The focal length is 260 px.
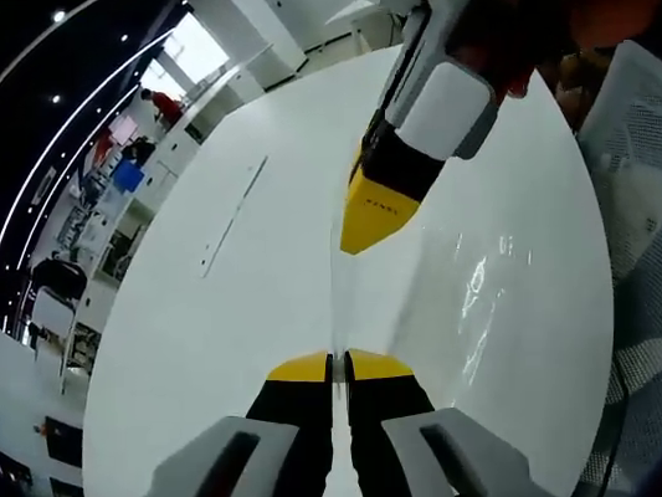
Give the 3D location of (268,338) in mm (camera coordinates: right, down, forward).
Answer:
(-76, 112, 303)

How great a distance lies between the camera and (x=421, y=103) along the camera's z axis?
6.5cm

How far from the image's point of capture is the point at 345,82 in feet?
1.887

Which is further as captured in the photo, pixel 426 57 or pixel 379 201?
pixel 379 201

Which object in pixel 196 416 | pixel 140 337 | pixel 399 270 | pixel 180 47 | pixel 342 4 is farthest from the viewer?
pixel 180 47

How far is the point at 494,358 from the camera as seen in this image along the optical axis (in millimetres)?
174

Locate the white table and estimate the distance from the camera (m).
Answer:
[213, 329], 0.362 m

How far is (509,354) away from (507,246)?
104 millimetres

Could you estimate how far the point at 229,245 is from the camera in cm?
44.9

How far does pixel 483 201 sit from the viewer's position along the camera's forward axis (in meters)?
0.247

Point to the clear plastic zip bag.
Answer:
(450, 303)

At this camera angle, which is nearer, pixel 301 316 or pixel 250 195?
pixel 301 316

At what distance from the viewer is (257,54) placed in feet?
8.638

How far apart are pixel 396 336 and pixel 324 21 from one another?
482.6 centimetres

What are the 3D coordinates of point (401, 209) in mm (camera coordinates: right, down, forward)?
(29, -16, 103)

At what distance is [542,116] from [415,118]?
354 millimetres

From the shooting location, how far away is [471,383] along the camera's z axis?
175 millimetres

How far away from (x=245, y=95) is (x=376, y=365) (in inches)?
123.53

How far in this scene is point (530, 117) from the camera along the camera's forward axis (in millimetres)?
252
